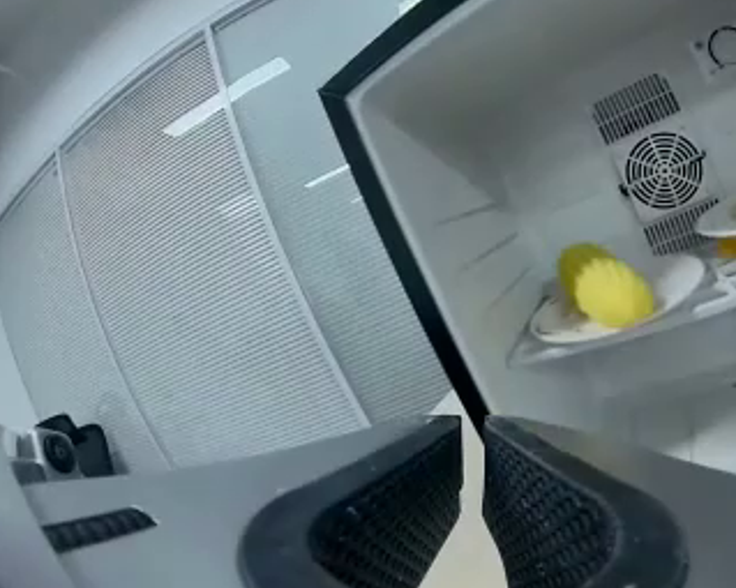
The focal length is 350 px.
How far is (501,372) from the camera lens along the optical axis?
9.98 inches

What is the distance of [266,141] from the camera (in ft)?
4.366

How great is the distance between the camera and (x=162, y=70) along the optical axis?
1.426 metres

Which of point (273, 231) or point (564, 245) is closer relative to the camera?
point (564, 245)

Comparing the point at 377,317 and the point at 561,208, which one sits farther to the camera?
the point at 377,317

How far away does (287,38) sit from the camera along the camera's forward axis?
4.133 ft

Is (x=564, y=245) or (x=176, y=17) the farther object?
(x=176, y=17)

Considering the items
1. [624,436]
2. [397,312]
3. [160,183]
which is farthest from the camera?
[160,183]

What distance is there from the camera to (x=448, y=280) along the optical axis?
24.3 cm

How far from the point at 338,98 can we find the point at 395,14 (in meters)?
1.309

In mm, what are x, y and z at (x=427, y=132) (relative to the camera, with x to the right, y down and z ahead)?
(47, -139, 278)

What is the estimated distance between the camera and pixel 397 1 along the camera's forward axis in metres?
1.128

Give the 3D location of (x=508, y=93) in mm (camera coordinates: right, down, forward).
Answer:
(129, -197, 286)

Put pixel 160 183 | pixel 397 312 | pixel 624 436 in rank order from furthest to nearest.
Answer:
pixel 160 183 > pixel 397 312 > pixel 624 436

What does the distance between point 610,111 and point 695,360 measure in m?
0.302

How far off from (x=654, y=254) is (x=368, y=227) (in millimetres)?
1057

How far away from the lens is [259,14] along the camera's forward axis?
1.277m

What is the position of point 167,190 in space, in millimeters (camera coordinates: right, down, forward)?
(-893, -421, 1475)

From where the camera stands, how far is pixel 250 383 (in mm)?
1486

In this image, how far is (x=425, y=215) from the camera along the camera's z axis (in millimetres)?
251

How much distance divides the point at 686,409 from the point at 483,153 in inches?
14.28

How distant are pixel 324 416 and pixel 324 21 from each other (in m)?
1.587

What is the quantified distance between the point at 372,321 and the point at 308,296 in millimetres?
263
